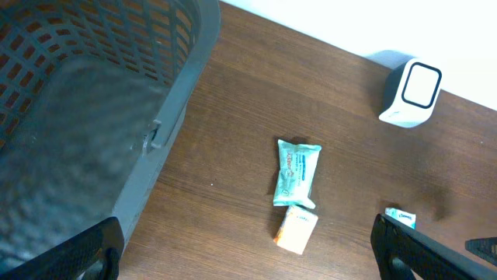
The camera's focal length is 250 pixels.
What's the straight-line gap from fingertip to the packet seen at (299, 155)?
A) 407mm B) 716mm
A
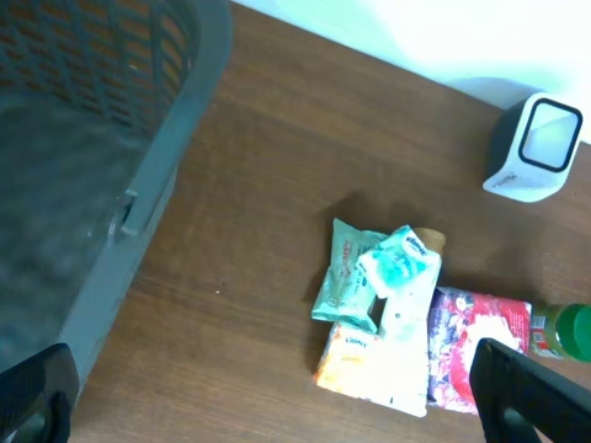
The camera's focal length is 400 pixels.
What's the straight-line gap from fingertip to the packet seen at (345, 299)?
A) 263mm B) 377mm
B
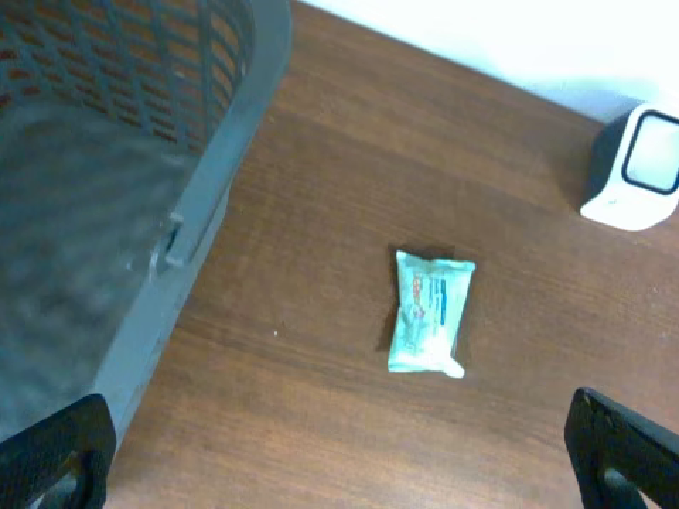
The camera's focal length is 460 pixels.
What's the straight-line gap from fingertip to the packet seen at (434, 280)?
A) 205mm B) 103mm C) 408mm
C
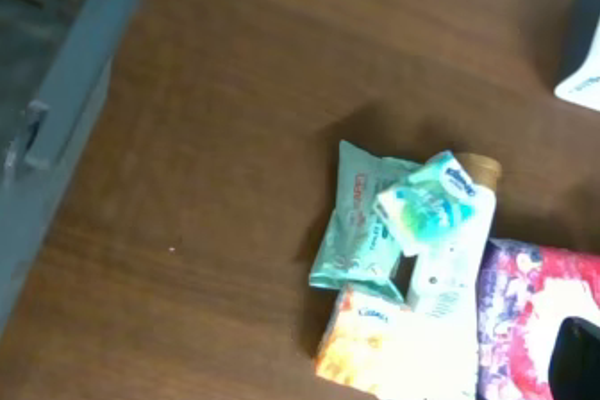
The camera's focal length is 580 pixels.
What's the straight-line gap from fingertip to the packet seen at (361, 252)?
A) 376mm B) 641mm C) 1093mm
A
